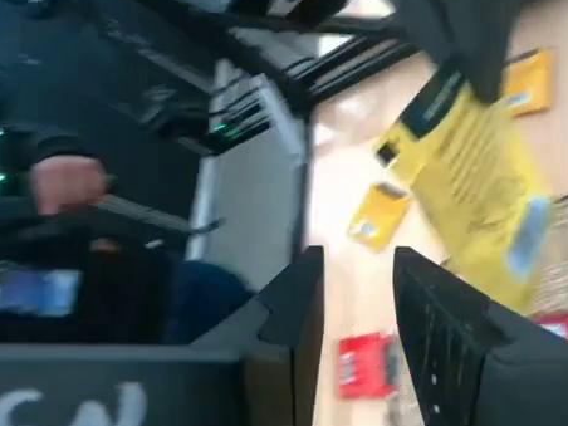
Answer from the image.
Given 1 in, is the spot at x=470, y=329 nearer the camera than that? Yes or no?
Answer:
no
Given 8 in, is the spot at x=508, y=143 nearer the camera than that? Yes or no?
Answer:
yes
Given 7 in, is the spot at x=395, y=386 nearer the camera than that? Yes or no?
Answer:
no
Given 61 in, is the spot at x=241, y=106 nearer the camera than that? Yes or no?
Answer:
yes
Given 18 in, is the spot at x=255, y=127 nearer the camera than that? Yes or no?
Answer:
no
Given 40 in, is the spot at x=412, y=47 nearer the camera than that? Yes or no?
Answer:
yes
Estimate how far from the lens the spot at x=196, y=184 is.
Answer:
99.0 in
